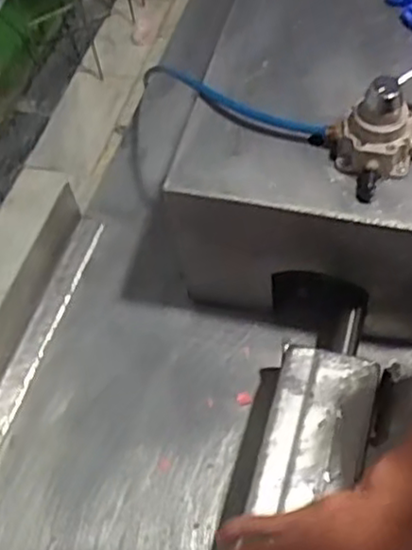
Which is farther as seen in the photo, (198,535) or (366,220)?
(198,535)

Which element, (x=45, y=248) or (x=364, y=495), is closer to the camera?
(x=364, y=495)

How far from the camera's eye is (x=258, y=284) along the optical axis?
29.52 inches

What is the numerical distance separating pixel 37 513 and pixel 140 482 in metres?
0.106

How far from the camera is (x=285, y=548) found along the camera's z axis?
1.639ft

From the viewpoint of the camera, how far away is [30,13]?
2247 millimetres

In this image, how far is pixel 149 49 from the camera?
7.833 ft

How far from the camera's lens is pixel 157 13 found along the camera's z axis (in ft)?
7.737

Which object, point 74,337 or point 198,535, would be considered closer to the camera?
point 198,535

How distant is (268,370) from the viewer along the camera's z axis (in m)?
0.762

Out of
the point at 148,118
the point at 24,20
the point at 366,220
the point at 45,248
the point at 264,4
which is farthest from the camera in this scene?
the point at 24,20

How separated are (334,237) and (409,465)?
0.229m

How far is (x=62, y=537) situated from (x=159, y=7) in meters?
2.080

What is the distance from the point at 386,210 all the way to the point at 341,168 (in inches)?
2.33

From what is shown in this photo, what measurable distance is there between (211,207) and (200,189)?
0.024m

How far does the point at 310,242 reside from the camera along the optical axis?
2.149 feet

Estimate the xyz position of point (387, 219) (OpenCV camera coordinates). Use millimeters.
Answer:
(160, -49, 602)

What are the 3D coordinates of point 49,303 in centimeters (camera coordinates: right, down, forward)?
(-18.6, 3.4, 83.9)

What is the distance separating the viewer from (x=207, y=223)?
68.3 centimetres

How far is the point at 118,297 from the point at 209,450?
222 mm

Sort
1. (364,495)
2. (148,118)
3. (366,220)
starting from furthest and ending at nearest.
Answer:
(148,118), (366,220), (364,495)

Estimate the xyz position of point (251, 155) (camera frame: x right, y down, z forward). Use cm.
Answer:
(4.4, -11.4, 65.9)

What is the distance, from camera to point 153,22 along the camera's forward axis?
92.57 inches
